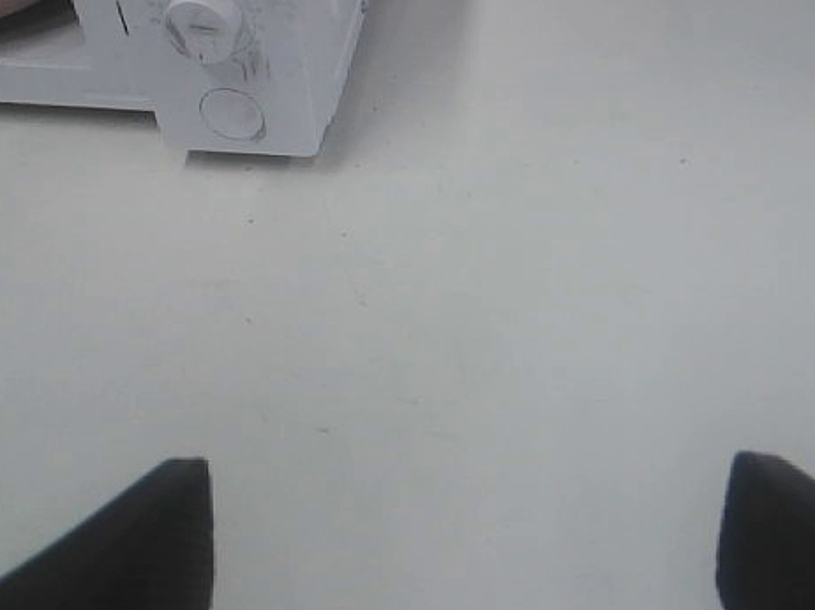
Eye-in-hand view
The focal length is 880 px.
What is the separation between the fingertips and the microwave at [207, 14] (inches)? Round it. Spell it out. Fifteen inches.
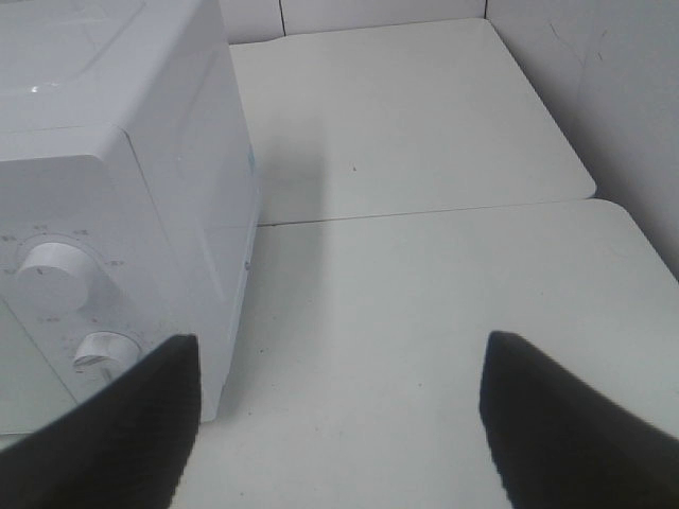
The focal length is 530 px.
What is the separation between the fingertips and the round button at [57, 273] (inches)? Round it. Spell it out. Eight inches.
